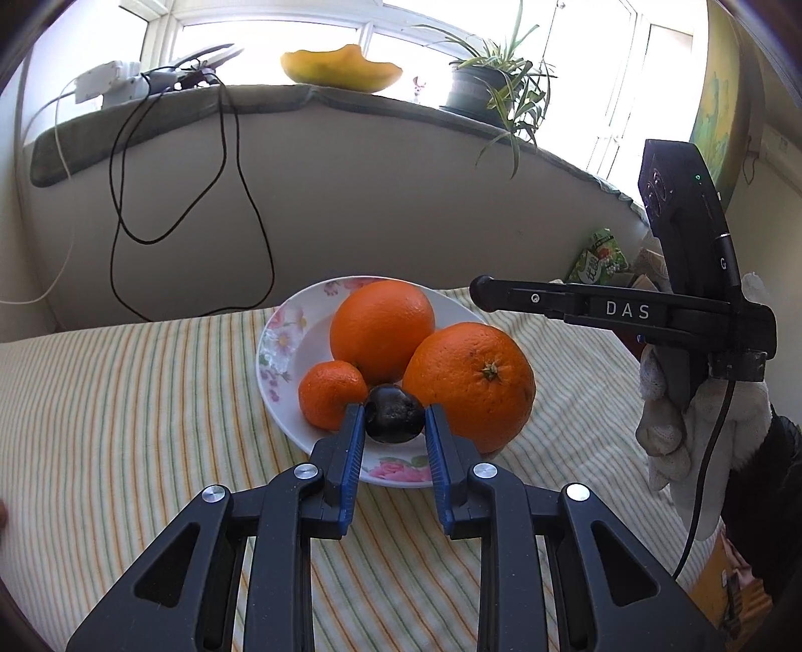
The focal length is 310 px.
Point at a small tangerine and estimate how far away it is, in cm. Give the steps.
Location: (330, 394)
Endpoints: (305, 419), (354, 366)
Apparent size = √((354 - 305)² + (419 - 366)²) = 72 px
Actual size ≈ 3.8 cm
Distance = focal length · actual size / apparent size = 310 · 3.8 / 72 = 16.4 cm
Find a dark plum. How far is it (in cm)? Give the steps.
Location: (394, 413)
Endpoints: (365, 414), (424, 414)
Apparent size = 424 - 365 = 59 px
Actual size ≈ 2.2 cm
Distance = focal length · actual size / apparent size = 310 · 2.2 / 59 = 11.6 cm
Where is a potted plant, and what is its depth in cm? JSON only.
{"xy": [480, 90], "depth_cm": 38.5}
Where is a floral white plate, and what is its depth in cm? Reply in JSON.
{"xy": [281, 345], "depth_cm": 19.1}
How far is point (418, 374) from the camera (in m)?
0.151
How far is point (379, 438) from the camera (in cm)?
10.9
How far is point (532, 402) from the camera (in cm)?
14.9
